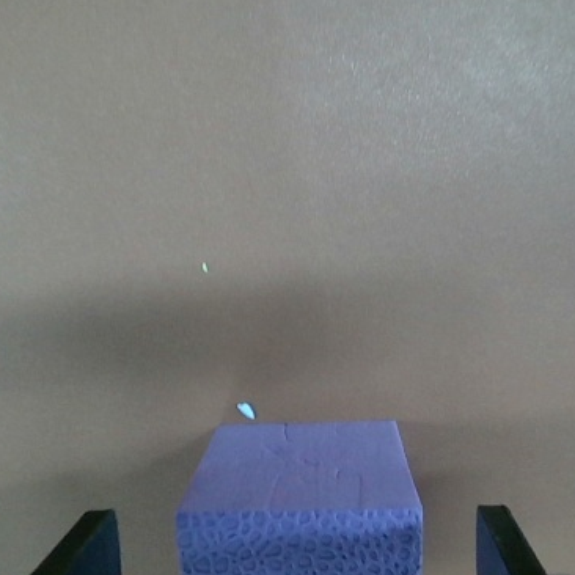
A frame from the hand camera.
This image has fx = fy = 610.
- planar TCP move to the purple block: Right 0 cm, then up 1 cm
